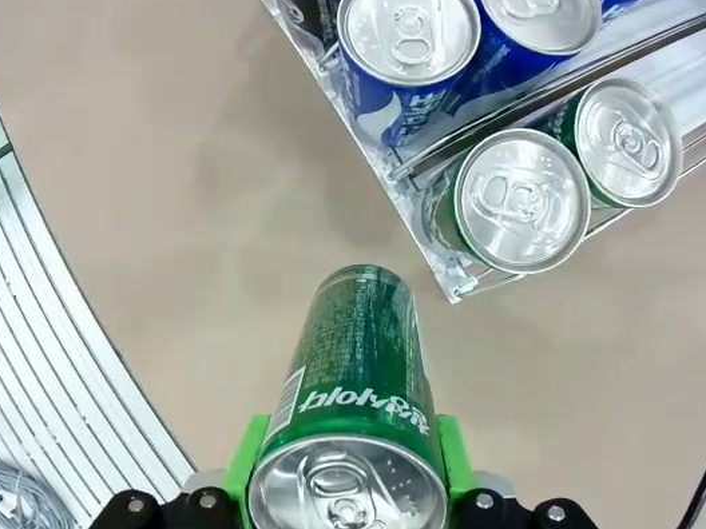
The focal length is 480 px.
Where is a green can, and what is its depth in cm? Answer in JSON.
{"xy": [346, 494], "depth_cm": 10.7}
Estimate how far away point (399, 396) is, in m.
0.119
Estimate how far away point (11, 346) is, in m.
0.469
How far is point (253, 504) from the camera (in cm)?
10.8
